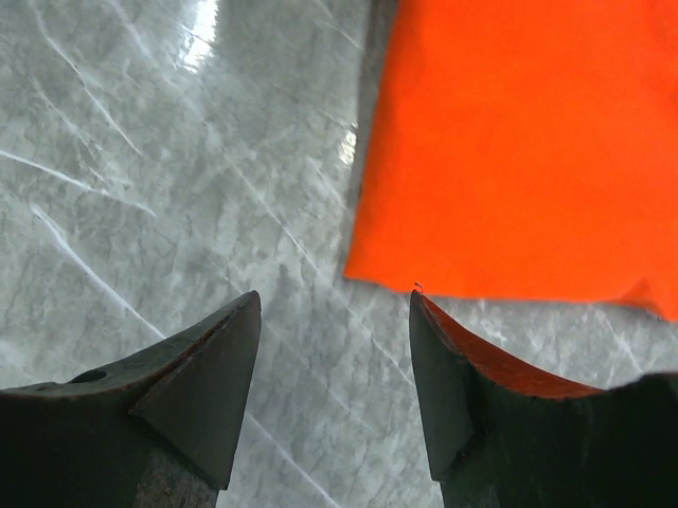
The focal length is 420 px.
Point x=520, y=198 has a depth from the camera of nineteen centimetres.
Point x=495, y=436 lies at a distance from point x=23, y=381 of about twenty-one centimetres.
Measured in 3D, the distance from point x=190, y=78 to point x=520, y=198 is sixteen centimetres.
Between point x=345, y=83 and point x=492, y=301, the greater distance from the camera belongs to point x=492, y=301.
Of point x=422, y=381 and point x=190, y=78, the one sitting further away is point x=190, y=78.
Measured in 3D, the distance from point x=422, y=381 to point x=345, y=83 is thirteen centimetres.
